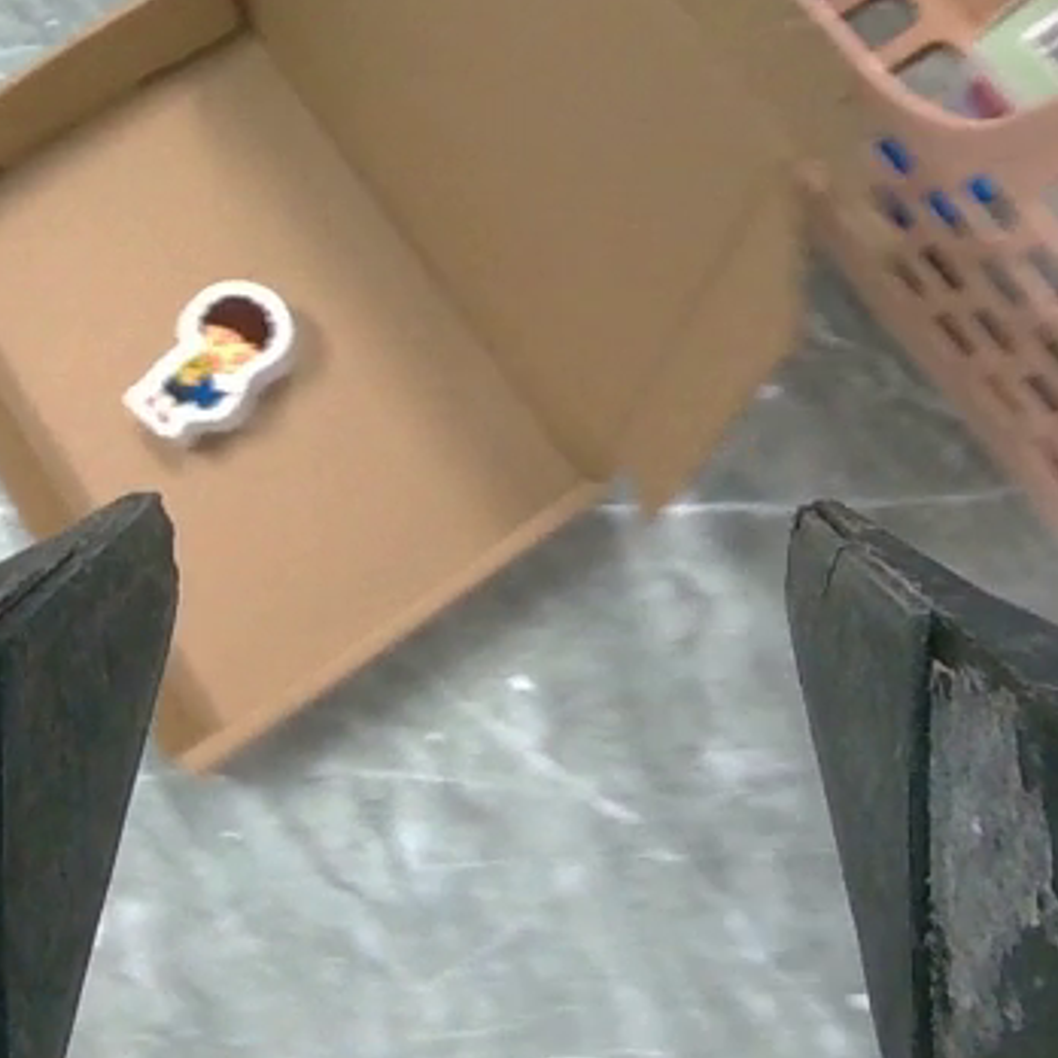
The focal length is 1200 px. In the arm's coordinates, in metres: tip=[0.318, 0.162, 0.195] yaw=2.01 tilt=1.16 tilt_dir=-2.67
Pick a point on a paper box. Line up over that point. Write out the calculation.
Paper box: pixel (448, 114)
Spot straight below the gripper: (566, 628)
Gap right in the picture ≈ -0.025 m
Gap up in the picture ≈ 0.120 m
Picture right, in the arm's axes = (cos(yaw), sin(yaw)) = (cos(2.01), sin(2.01)) = (-0.425, 0.905)
Picture up, in the arm's axes = (-sin(yaw), cos(yaw)) = (-0.905, -0.425)
Move = gap right × picture right + gap up × picture up = -0.025 × (-0.425, 0.905) + 0.120 × (-0.905, -0.425) = (-0.098, -0.074) m
Target = tip + move = (0.318, 0.162) + (-0.098, -0.074) = (0.220, 0.088) m
Distance to move = √((-0.098)² + (-0.074)²) = 0.123 m
Lined up already (within 0.02 m)? 0.123 ≥ 0.02, so no
